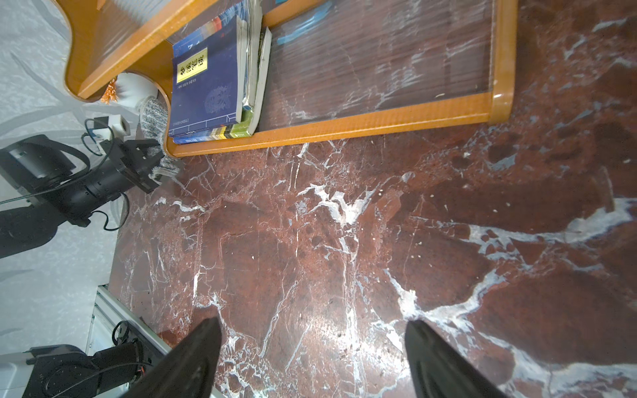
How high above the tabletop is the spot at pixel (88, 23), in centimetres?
roughly 16.4 cm
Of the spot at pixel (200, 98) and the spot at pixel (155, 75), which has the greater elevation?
the spot at pixel (155, 75)
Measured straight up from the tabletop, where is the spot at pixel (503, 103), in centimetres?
roughly 2.7 cm
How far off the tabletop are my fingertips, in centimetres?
roughly 13.6 cm
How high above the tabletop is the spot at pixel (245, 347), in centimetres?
roughly 0.0 cm
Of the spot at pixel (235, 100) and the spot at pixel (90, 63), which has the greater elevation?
the spot at pixel (90, 63)
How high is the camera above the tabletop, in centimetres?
roughly 22.2 cm
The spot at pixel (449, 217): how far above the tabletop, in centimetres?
roughly 0.0 cm
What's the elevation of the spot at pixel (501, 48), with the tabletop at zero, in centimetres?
roughly 3.0 cm
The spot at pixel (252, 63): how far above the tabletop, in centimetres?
roughly 4.0 cm
